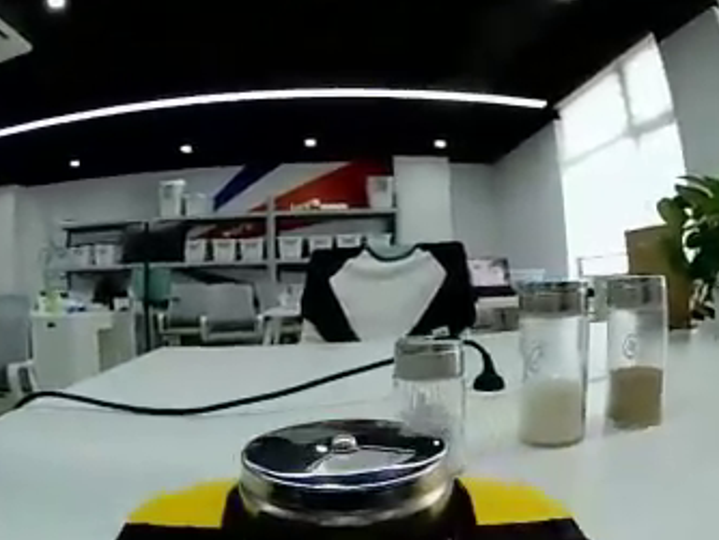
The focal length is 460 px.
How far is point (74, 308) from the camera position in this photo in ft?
10.88

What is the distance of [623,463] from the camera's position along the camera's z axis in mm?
245

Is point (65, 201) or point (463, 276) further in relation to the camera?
point (65, 201)

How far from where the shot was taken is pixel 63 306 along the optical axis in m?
3.19

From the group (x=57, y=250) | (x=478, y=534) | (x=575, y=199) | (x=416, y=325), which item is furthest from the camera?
(x=57, y=250)

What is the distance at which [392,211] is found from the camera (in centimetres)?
525.2

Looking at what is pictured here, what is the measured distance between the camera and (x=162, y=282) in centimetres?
358.6

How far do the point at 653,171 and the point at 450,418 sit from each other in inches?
133.89

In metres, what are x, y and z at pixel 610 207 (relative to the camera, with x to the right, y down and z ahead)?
(2.116, -0.538, 3.385)

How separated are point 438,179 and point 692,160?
10.909ft

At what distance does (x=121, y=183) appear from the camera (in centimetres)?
508.0

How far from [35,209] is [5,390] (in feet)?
14.21

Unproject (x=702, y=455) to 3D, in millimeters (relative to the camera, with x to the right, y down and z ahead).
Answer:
(237, 125, 226)

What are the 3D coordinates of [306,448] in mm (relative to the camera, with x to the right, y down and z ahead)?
(-12, 40, 95)

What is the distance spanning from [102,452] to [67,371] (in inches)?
121.55

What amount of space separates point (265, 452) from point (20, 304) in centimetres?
245.3

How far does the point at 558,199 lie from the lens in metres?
4.21

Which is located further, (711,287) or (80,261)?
(80,261)

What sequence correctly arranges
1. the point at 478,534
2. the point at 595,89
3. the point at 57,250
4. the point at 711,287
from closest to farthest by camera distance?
the point at 478,534 < the point at 711,287 < the point at 595,89 < the point at 57,250

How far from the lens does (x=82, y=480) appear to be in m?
0.24

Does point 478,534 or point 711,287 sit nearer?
point 478,534

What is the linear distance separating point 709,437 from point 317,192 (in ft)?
17.18

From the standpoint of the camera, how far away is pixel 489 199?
5.51 metres
